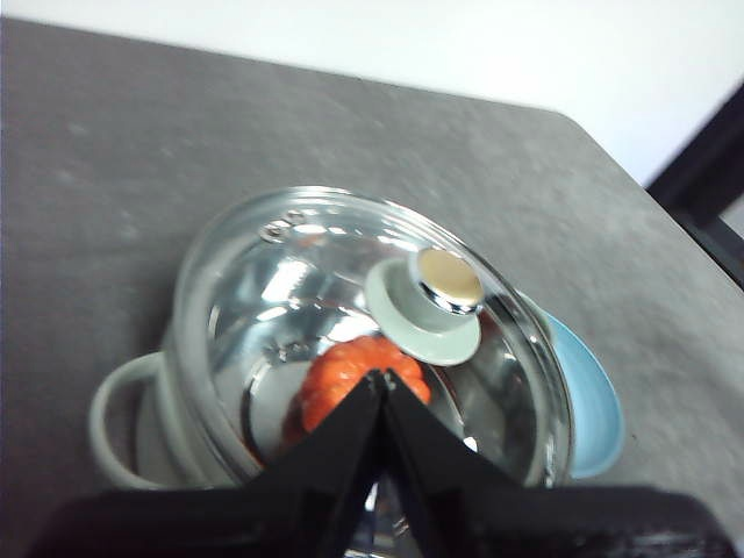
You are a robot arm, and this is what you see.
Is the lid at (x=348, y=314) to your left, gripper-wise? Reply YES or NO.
YES
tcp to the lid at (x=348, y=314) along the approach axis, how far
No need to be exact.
9 inches
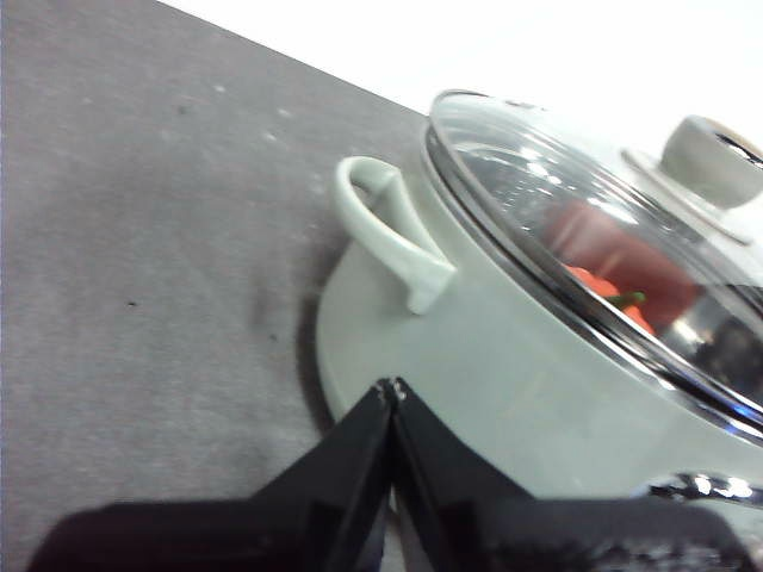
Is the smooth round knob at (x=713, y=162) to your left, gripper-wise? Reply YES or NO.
NO
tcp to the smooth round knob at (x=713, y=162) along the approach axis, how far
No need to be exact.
4 inches
